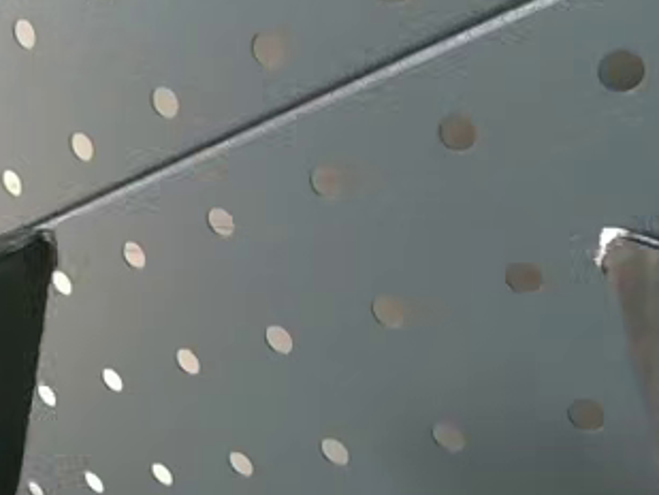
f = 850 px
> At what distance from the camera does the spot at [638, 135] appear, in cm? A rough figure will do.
I'd say 12 centimetres.
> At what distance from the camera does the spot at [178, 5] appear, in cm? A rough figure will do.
I'd say 15 centimetres.
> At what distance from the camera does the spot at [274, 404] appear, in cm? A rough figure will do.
I'd say 17 centimetres.
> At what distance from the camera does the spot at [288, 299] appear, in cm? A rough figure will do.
I'd say 16 centimetres.
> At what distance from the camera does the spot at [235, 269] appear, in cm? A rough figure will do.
I'd say 17 centimetres.
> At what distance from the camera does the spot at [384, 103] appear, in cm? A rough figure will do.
I'd say 14 centimetres.
